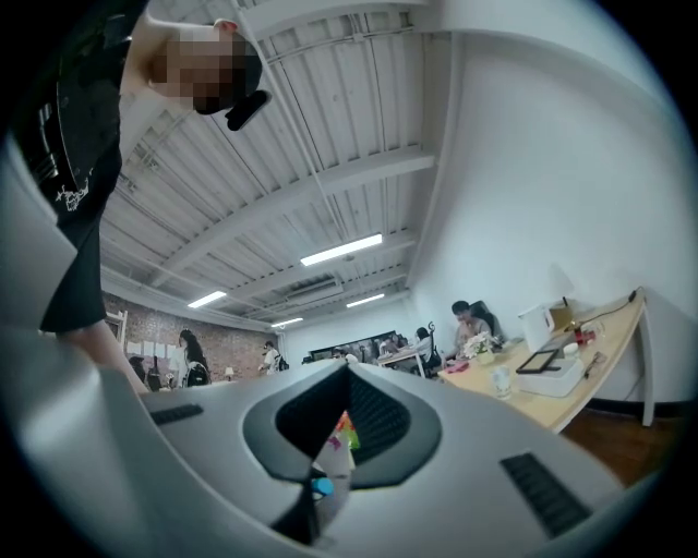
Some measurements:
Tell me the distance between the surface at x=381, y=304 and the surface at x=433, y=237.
8.8 feet
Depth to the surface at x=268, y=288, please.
11.3 feet
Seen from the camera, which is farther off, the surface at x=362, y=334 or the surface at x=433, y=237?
the surface at x=362, y=334
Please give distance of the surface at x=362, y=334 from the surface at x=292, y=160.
14.2 feet
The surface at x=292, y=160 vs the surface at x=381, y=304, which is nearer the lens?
the surface at x=292, y=160
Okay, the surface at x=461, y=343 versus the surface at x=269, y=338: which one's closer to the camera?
the surface at x=461, y=343
